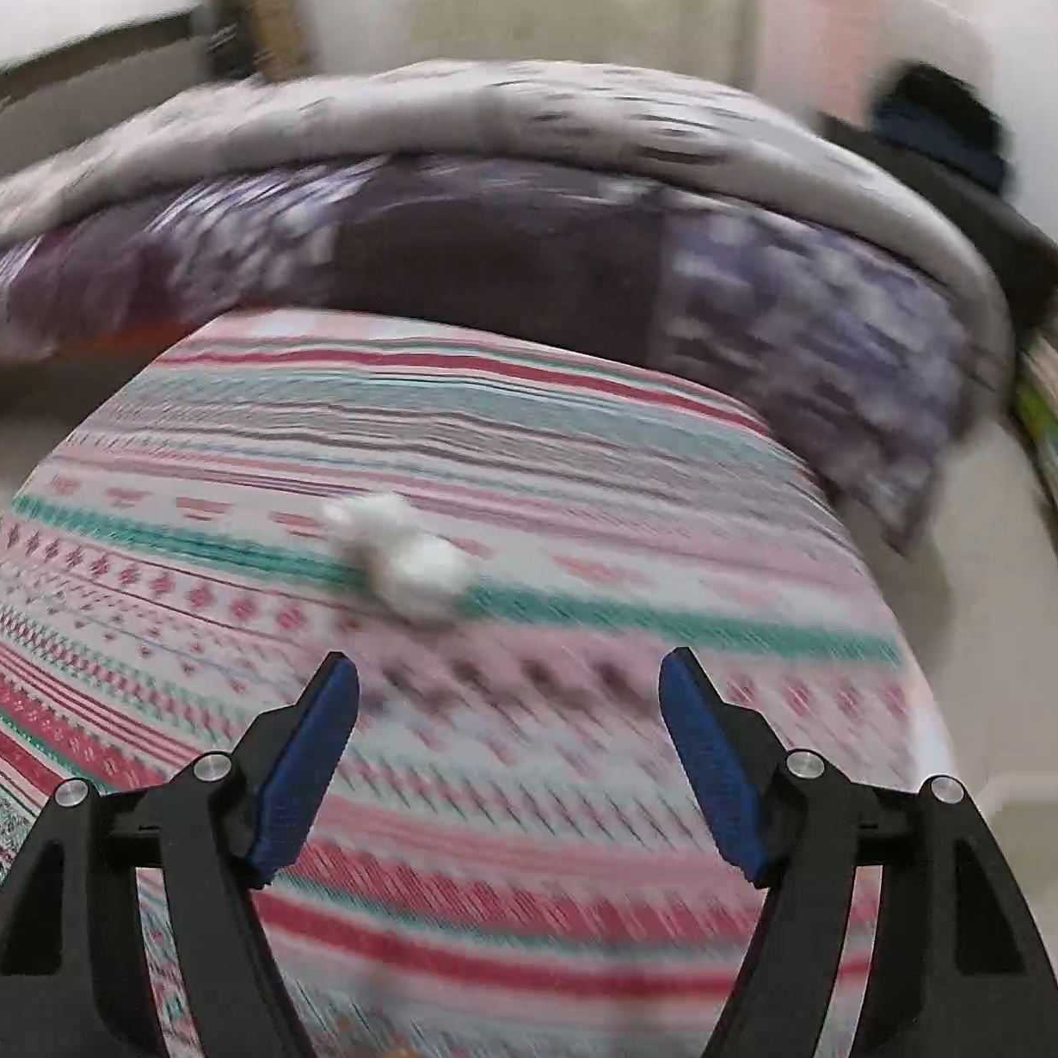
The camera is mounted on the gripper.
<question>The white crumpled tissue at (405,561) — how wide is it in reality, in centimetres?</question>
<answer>3.6 centimetres.</answer>
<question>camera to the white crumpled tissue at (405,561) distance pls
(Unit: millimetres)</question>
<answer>204 millimetres.</answer>
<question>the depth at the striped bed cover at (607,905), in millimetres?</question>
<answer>157 millimetres.</answer>
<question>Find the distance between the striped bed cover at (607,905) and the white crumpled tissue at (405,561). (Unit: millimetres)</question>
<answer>155 millimetres.</answer>
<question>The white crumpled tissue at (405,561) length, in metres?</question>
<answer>0.066 metres.</answer>
